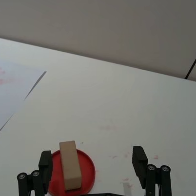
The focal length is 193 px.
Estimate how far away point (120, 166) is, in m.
0.252
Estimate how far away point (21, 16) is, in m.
0.408
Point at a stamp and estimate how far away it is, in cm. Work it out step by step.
Position in the image: (69, 164)
Opposite edges: (68, 141), (74, 189)
Apparent size = sqrt((74 - 68)^2 + (189 - 141)^2) = 48 px
Real size ≈ 5.1 cm
Depth = focal length * real size / apparent size = 193 * 5.1 / 48 = 20.5 cm
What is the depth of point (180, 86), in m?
0.392
